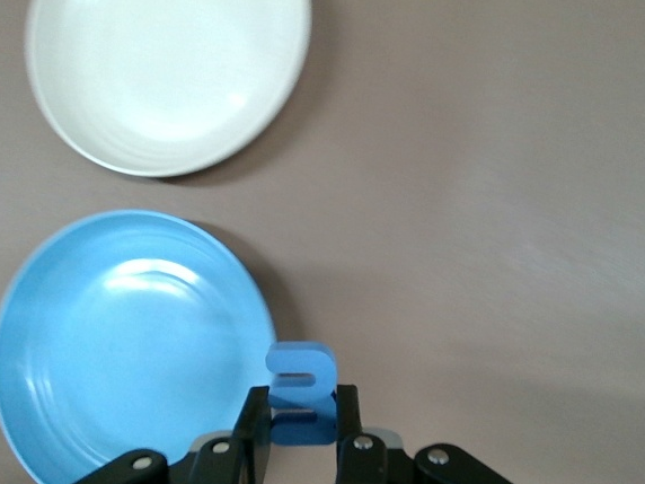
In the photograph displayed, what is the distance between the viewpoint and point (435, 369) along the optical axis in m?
0.272

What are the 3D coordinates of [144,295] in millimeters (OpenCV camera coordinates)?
(-122, 36, 300)

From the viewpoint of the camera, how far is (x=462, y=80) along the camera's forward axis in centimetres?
27.9

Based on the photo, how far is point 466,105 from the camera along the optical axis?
278mm

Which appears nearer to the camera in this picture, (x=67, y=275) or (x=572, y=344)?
(x=572, y=344)

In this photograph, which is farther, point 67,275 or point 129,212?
point 67,275

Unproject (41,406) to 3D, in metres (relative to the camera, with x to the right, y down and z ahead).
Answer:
(-0.193, 0.113, 0.299)

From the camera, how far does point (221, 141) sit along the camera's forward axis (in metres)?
0.289

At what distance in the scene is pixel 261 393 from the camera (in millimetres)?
152

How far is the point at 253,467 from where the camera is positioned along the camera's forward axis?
123 mm

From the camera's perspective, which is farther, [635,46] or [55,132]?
[55,132]

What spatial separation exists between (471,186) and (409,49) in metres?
0.099

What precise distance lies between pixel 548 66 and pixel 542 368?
0.618 feet

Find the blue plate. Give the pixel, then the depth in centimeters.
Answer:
(94,350), 30.3 centimeters

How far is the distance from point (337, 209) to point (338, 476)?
0.203m

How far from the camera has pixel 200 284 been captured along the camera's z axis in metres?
0.292

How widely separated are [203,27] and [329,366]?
267 mm

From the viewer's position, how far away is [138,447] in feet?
0.955
